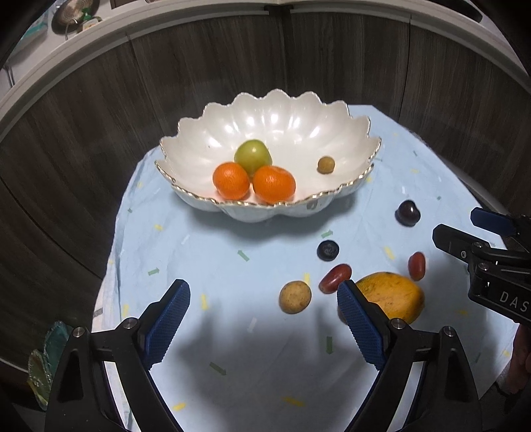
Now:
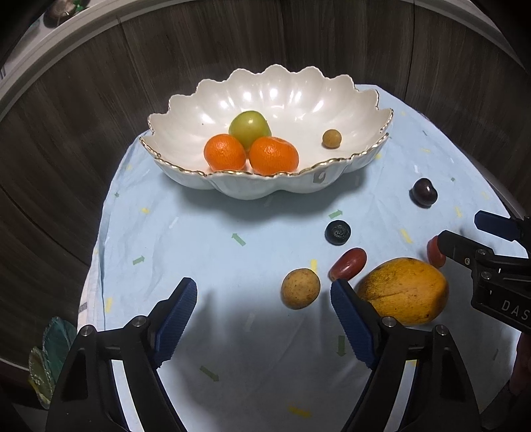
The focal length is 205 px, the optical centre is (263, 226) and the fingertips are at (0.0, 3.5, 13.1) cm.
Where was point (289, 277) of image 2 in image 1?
[285, 287]
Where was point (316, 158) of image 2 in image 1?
[311, 183]
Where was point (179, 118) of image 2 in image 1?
[188, 141]
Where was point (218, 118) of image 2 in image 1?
[224, 142]
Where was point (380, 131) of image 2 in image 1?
[368, 160]
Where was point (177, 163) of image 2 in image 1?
[190, 188]
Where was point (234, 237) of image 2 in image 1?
[240, 253]
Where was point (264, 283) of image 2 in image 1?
[264, 293]
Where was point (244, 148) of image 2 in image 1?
[248, 174]
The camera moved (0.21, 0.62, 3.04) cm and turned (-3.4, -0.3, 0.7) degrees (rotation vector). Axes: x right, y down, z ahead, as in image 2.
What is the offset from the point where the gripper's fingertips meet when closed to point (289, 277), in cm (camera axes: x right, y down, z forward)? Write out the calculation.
In image 1: (285, 287)
Lens distortion: small
With the camera's turn undone = (285, 287) rotated by (3.4, 0.3, -0.7) degrees = (286, 274)
Disparity in x = 286 - 289 = -3 px, too small to triangulate
Estimated depth ≈ 13.2 cm
Right of the camera = (x - centre x) * depth / focal length = (289 - 263) * 13.2 / 205 = 1.7 cm
Down from the camera = (y - centre y) * depth / focal length = (277 - 226) * 13.2 / 205 = 3.3 cm
Offset = (right, down, depth) - fingertips = (1.7, 3.3, 13.2) - (0.0, 3.5, 13.1) = (1.7, -0.2, 0.1) cm
Between the fingers? yes
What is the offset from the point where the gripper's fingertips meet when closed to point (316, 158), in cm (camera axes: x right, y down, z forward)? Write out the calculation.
In image 1: (311, 183)
Lens distortion: too large to triangulate
Estimated depth ≈ 21.1 cm
Right of the camera ≈ 5.8 cm
Down from the camera ≈ -7.4 cm
Offset = (right, down, depth) - fingertips = (5.8, -7.4, 21.1) - (0.0, 3.5, 13.1) = (5.8, -10.9, 8.0) cm
Between the fingers? no
